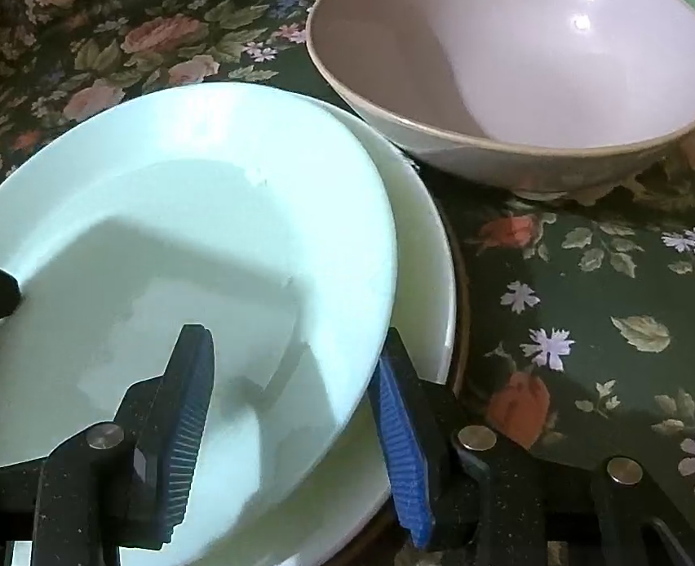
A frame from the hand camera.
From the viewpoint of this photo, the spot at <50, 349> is 14 cm away.
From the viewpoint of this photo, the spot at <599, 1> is 18 cm away.
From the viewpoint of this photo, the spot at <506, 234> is 17 cm away.
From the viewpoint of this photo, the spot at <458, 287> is 14 cm away.
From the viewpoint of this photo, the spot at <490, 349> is 15 cm away.
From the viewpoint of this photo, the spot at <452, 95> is 20 cm away.
